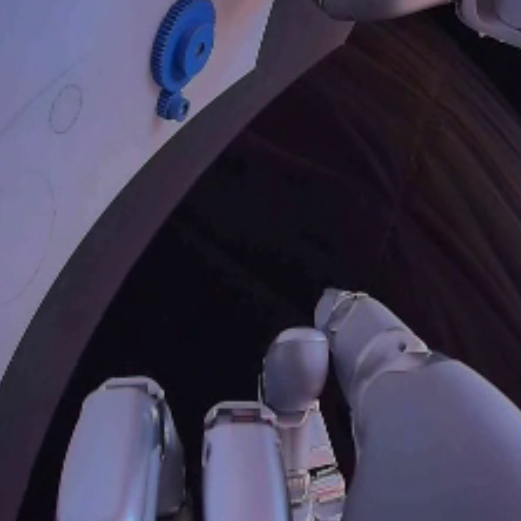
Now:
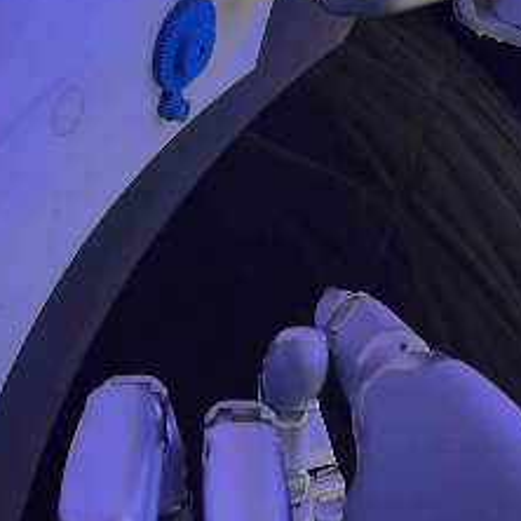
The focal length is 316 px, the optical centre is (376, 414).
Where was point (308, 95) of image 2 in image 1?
[308, 95]
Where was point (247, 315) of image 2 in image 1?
[245, 315]
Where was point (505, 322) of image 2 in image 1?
[504, 325]
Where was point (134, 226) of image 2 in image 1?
[133, 225]
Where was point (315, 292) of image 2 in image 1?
[315, 292]
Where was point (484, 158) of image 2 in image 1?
[484, 161]
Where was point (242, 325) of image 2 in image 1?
[241, 325]
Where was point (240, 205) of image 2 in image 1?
[239, 205]
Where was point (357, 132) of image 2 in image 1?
[357, 134]
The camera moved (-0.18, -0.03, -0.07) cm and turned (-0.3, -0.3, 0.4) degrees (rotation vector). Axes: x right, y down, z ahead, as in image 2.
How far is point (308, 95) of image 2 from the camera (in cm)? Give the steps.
Same point in image 1: (308, 95)
Lens distortion: too large to triangulate
Depth ≈ 80.0 cm
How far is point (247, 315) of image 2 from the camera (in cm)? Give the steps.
Same point in image 1: (245, 315)
Lens distortion: too large to triangulate
Depth ≈ 61.2 cm
